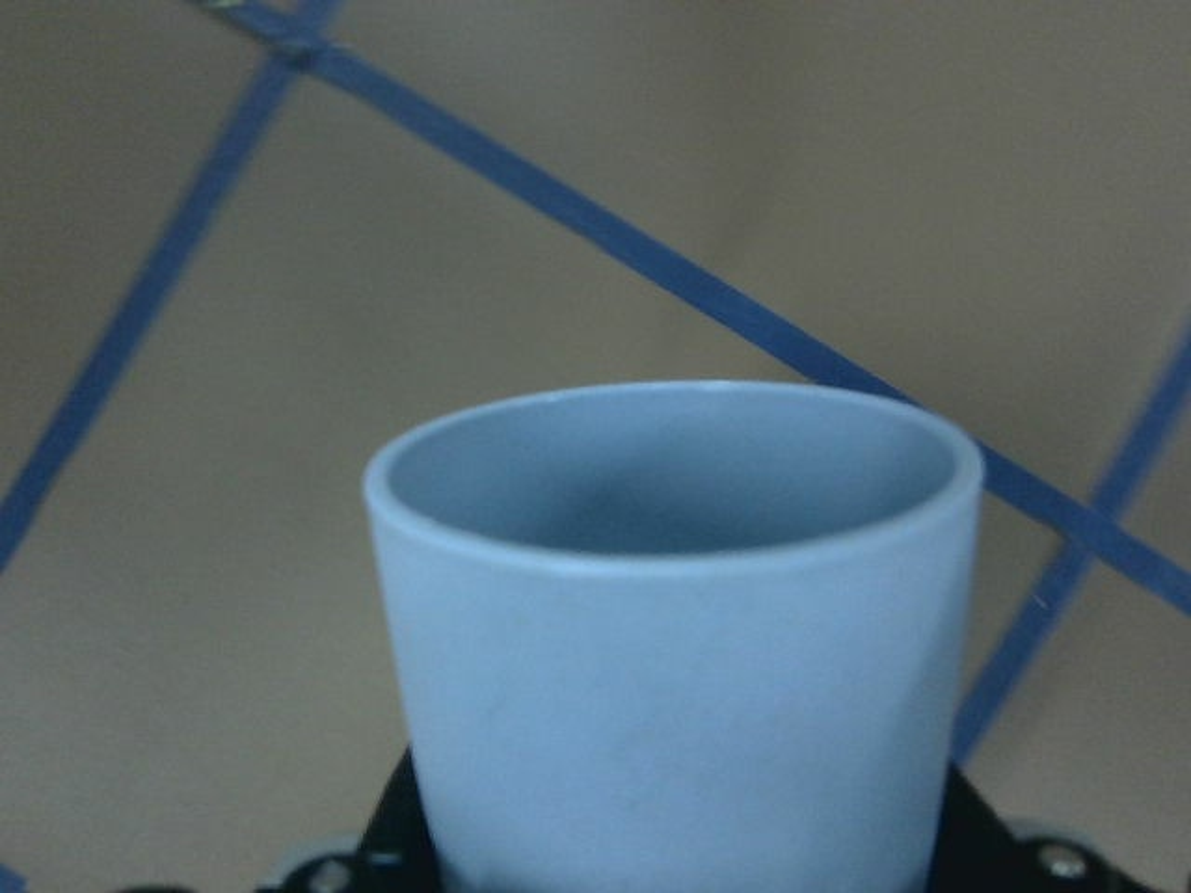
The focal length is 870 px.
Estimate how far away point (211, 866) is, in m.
0.233
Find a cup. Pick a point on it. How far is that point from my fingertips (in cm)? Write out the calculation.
Where the fingertips would meet: at (662, 758), depth ≈ 16.0 cm
Cup: at (676, 599), depth ≈ 11.2 cm
Forward = object depth - fingertip depth = 11.2 - 16.0 = -4.8 cm
Right of the fingertips ≈ -0.2 cm
Down from the fingertips ≈ -3.8 cm
Straight-line distance = sqrt(forward^2 + right^2 + down^2) = sqrt((-4.8)^2 + (-0.2)^2 + (-3.8)^2) = 6.1 cm
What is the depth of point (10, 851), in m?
0.233
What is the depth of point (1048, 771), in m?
0.231
